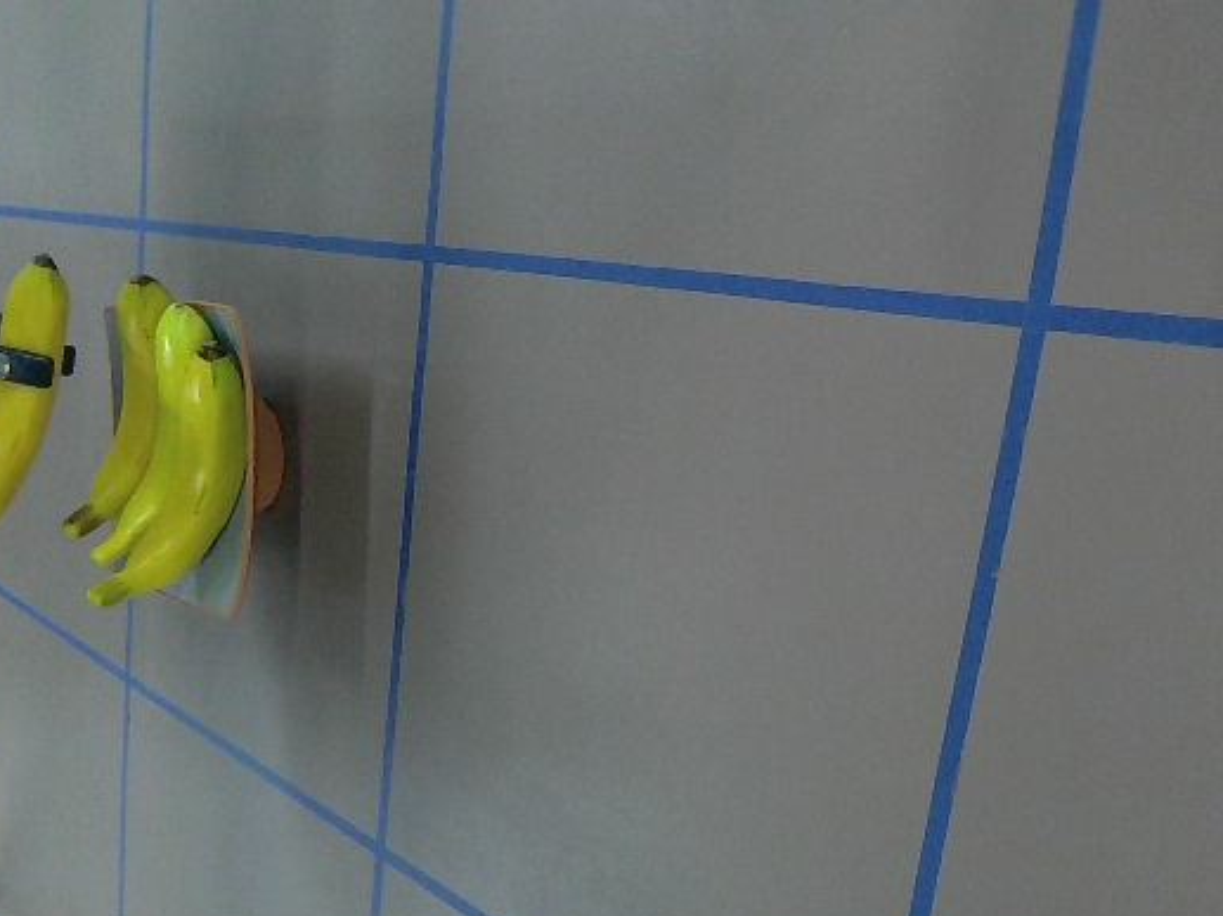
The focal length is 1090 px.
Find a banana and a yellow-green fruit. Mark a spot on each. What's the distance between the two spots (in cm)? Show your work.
Banana: pixel (143, 301), depth ≈ 73.3 cm
Yellow-green fruit: pixel (204, 403), depth ≈ 72.5 cm
Offset across the image ≈ 8.4 cm
Depth offset = 73.3 − 72.5 = 0.8 cm
Straight-line distance = √(offset across the image² + depth offset²) = √(8.4² + 0.8²) = 8.4 cm
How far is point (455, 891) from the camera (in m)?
0.703
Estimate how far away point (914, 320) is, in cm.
46.7
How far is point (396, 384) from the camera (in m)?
0.705
